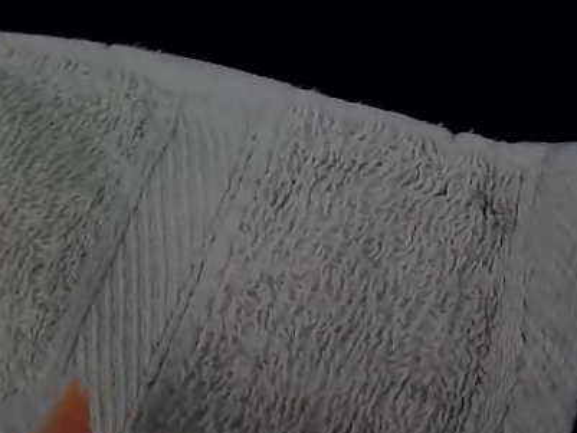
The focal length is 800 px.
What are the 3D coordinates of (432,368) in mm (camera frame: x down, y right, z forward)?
(23, 22, 120)

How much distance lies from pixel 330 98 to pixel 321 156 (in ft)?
0.039

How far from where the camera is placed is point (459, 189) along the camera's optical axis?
13.0 centimetres

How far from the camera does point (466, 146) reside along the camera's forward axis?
0.436ft

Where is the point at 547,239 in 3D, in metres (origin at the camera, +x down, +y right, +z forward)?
(0.003, 0.041, 0.122)

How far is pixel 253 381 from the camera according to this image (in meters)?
0.125

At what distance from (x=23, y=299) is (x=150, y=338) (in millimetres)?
27

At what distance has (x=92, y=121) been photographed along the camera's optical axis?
14.9 centimetres

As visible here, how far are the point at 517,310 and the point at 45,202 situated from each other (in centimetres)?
8.8

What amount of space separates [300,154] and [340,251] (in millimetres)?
19

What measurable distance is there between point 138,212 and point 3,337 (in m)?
0.035

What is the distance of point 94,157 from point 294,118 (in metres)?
0.039

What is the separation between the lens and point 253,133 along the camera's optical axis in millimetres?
142

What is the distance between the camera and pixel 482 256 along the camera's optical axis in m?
0.124

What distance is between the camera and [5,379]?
0.437 feet

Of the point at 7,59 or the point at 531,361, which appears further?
the point at 7,59

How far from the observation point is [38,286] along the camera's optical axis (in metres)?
0.138

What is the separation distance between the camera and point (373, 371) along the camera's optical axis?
0.399 feet

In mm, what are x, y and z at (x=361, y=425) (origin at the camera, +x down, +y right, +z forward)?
(32, 11, 119)
